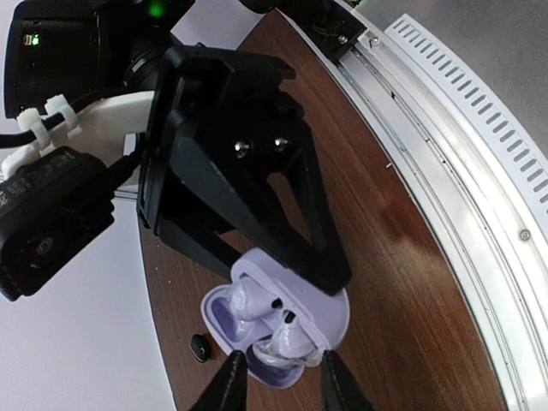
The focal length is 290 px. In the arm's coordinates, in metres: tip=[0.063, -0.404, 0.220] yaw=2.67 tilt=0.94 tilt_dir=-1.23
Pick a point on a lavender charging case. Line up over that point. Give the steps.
Lavender charging case: pixel (322, 314)
Where the gripper would land: (284, 363)
Error right in the image ≈ 0.010 m
Error up in the image ≈ 0.018 m
Image right, in the arm's axes = (cos(yaw), sin(yaw)) = (cos(2.67), sin(2.67)) = (-0.891, 0.454)
Image up, in the arm's axes = (-sin(yaw), cos(yaw)) = (-0.454, -0.891)
Move = error right × image right + error up × image up = 0.010 × (-0.891, 0.454) + 0.018 × (-0.454, -0.891) = (-0.017, -0.011) m
New position = tip + move = (0.063, -0.404) + (-0.017, -0.011) = (0.046, -0.415) m
Distance to move = √((-0.017)² + (-0.011)²) = 0.02025 m
Lined up already (within 0.02 m)? 0.02025 ≥ 0.02, so no
